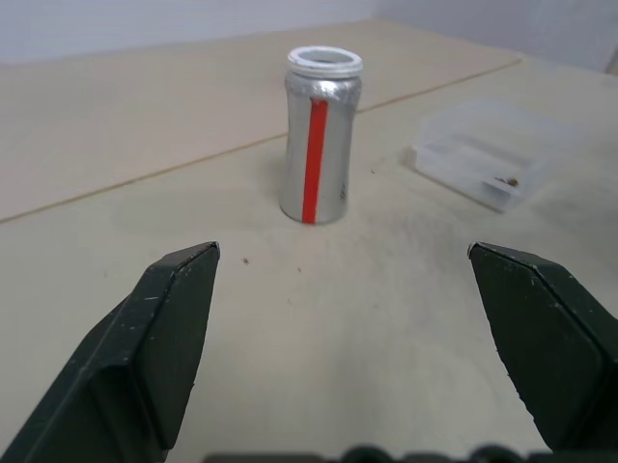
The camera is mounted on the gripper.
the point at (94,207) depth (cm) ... 27.6
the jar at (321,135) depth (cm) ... 23.0
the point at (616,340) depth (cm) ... 6.1
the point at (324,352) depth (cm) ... 19.0
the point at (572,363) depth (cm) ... 6.5
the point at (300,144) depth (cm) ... 23.7
